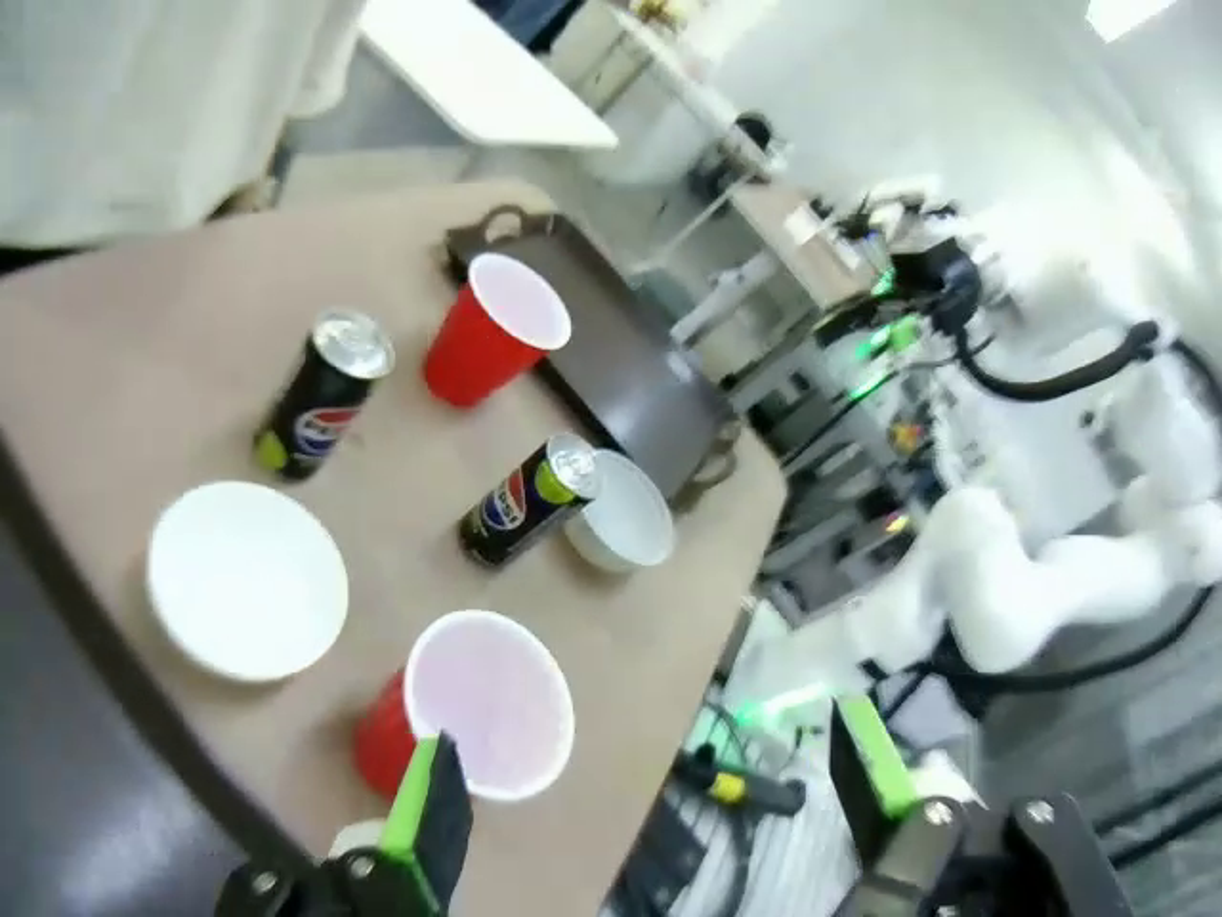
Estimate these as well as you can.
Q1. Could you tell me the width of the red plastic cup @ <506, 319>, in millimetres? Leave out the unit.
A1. 81

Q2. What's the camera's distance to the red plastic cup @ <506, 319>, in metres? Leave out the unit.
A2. 0.514

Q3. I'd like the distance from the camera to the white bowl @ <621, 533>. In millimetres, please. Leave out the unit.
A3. 601

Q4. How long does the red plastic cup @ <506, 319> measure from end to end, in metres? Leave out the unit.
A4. 0.126

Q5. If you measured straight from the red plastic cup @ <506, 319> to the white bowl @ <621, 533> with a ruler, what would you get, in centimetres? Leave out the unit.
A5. 21.0

